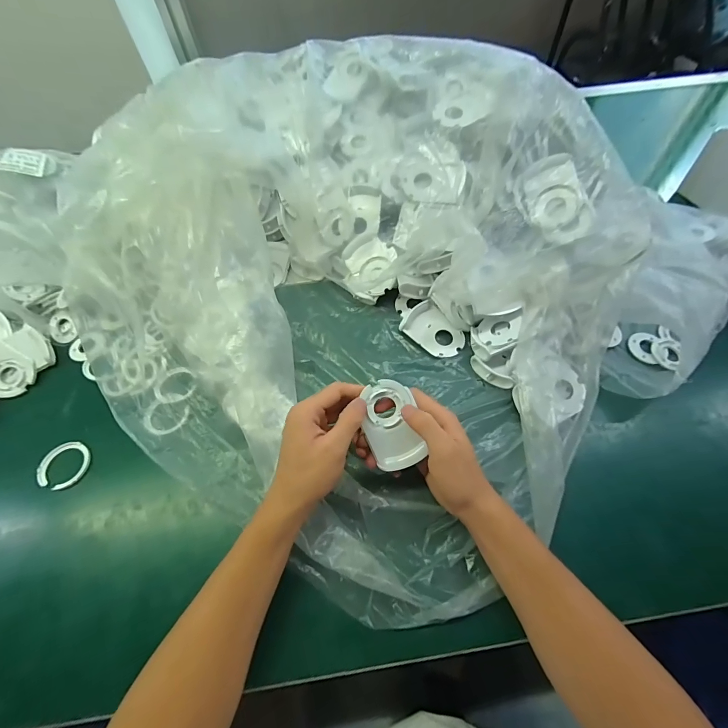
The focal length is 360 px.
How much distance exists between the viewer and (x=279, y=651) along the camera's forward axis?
30.9 cm

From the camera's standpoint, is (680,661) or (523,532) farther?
(680,661)

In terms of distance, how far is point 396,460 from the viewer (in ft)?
1.158

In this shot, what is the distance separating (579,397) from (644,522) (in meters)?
0.134

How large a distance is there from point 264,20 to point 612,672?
209.6 cm

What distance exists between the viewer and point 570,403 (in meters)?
0.413

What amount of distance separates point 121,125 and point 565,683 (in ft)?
2.386

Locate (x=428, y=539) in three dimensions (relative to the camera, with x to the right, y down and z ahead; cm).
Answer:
(6.3, 16.9, 35.6)

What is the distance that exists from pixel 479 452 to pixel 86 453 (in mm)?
442

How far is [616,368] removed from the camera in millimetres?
421

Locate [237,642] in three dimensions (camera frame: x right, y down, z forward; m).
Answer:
(-0.095, 0.209, 0.283)

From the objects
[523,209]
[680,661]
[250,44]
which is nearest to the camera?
[523,209]

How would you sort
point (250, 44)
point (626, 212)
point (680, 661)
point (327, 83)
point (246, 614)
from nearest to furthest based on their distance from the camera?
point (246, 614) < point (626, 212) < point (327, 83) < point (680, 661) < point (250, 44)

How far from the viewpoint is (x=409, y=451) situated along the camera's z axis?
13.85 inches

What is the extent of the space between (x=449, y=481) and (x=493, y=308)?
0.224 meters

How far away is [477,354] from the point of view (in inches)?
17.29

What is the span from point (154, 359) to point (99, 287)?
0.386ft

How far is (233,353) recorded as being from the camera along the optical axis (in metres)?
0.387

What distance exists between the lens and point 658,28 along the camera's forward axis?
51.04 inches

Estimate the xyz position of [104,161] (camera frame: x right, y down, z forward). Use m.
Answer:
(-0.301, -0.235, 0.423)

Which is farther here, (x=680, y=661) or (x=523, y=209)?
(x=680, y=661)

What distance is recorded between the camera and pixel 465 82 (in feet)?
1.574

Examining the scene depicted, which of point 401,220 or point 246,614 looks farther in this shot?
point 401,220
